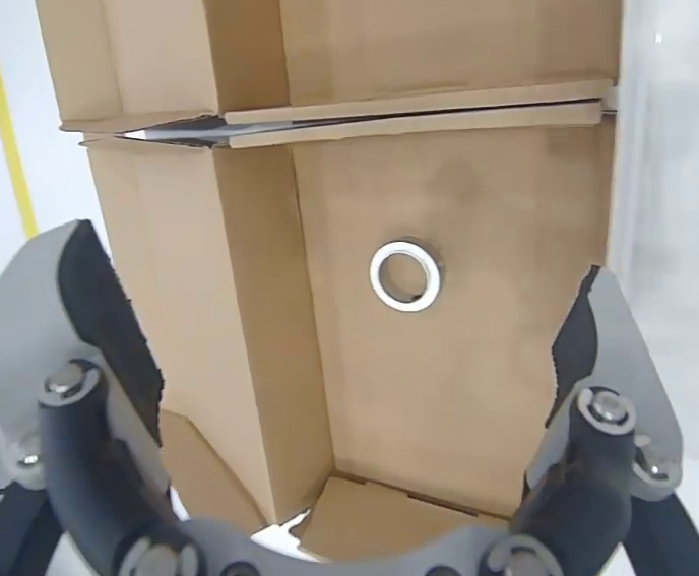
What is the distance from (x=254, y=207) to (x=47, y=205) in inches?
68.05

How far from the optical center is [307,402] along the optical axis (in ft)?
1.338

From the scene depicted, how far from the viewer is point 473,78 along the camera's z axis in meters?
0.275

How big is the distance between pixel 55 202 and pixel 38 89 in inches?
15.23

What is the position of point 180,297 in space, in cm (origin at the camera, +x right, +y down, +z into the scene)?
(-15.7, 0.9, 45.1)

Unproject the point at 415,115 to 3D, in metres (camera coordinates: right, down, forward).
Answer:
(0.033, -0.086, 0.236)

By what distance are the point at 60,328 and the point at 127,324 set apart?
0.019 meters

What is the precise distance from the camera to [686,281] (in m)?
0.262

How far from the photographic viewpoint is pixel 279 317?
37.2 cm

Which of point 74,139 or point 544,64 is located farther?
point 74,139

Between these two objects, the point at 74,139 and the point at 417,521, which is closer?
the point at 417,521

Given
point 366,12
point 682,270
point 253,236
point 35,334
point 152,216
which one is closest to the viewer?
point 35,334

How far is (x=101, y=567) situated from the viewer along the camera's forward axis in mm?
65

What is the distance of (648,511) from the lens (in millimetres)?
79

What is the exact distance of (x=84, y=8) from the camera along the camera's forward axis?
40.2 cm

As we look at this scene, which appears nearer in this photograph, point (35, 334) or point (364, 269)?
point (35, 334)

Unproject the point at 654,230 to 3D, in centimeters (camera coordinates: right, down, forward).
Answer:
(16.5, -3.1, 25.9)

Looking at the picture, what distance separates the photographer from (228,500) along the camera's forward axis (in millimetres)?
448

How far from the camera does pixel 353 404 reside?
409 mm

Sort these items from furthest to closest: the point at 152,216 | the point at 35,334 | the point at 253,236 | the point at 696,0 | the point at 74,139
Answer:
the point at 74,139
the point at 152,216
the point at 253,236
the point at 696,0
the point at 35,334

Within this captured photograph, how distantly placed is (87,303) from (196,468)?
0.450 metres

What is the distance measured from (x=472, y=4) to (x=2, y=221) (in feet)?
7.194

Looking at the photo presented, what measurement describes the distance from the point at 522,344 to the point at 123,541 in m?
0.289
